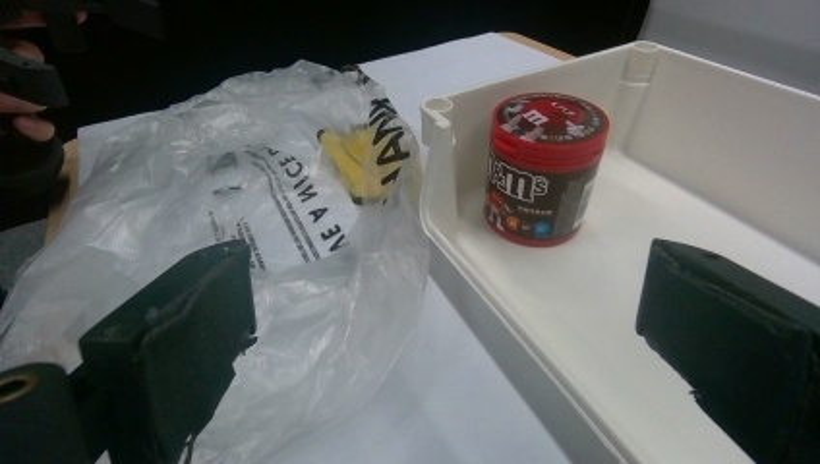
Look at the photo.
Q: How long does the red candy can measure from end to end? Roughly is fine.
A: approx. 92 millimetres
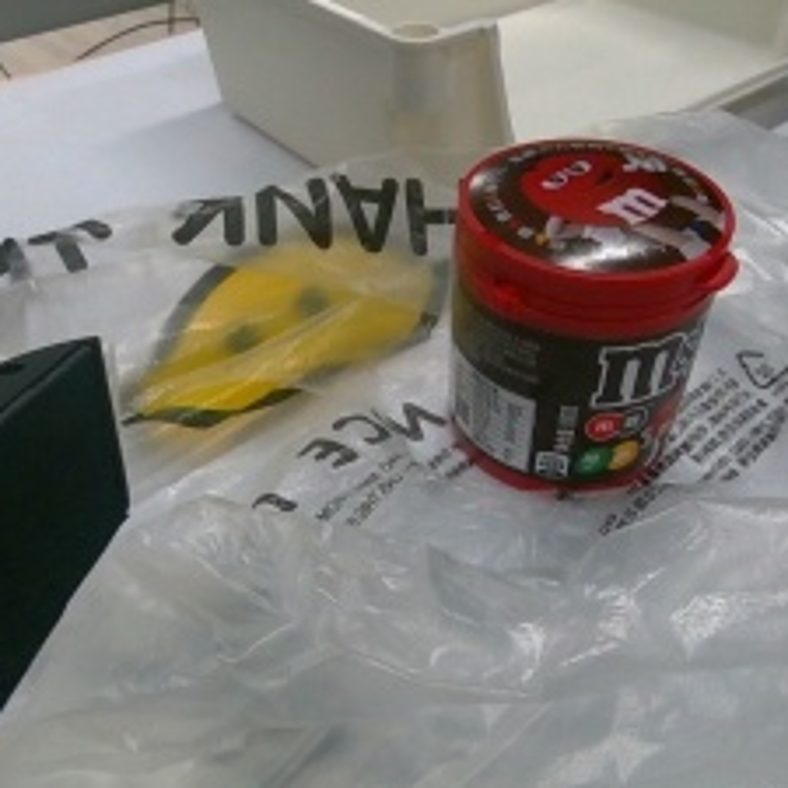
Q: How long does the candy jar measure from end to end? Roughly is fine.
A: approx. 90 millimetres
